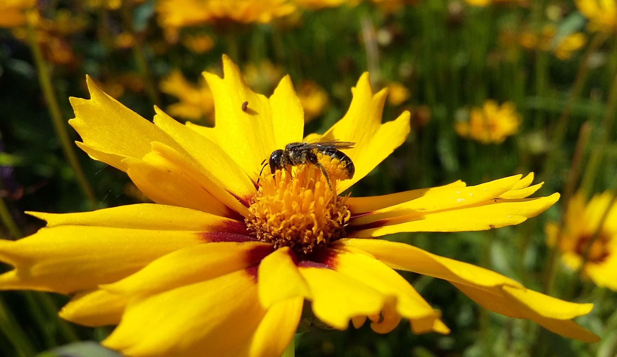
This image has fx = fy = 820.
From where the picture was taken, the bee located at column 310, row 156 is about 9.0 centimeters away.
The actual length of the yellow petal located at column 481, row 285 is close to 2.3 centimeters.
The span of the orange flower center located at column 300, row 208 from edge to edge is 1.0 centimeters.
